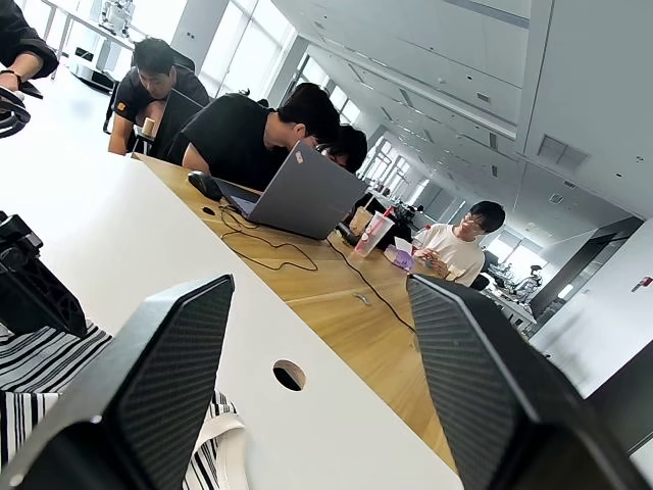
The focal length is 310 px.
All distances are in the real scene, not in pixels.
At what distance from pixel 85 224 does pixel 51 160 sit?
7.68 inches

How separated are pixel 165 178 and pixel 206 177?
10.1 cm

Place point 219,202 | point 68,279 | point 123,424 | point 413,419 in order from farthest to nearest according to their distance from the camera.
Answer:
point 219,202, point 413,419, point 68,279, point 123,424

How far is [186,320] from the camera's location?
7.4cm

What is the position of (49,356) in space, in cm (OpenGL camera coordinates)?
(-22.2, -7.5, -24.9)

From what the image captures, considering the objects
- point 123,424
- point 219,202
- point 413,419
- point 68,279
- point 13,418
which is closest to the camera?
point 123,424

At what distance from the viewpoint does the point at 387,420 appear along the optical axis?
42.0 centimetres

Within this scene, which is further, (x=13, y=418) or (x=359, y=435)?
(x=359, y=435)

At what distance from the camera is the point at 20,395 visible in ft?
0.693

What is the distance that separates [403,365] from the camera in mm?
584

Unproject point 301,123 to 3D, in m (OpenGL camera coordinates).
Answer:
(-0.070, 0.430, -0.948)

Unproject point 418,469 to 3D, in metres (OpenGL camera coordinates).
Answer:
(0.115, -0.249, -0.376)

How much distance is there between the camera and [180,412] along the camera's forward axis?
0.071 m

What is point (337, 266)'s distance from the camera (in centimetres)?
85.9

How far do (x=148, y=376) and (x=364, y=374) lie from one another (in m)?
0.467

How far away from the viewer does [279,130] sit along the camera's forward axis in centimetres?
97.0

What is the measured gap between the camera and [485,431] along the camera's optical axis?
62mm

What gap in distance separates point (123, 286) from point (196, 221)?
0.268 m

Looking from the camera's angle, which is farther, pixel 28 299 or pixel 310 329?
pixel 310 329

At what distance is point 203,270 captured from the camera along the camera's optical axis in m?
0.482

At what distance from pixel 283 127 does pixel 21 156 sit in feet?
2.137

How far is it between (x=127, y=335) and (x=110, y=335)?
28.7cm

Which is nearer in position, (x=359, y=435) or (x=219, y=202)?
(x=359, y=435)
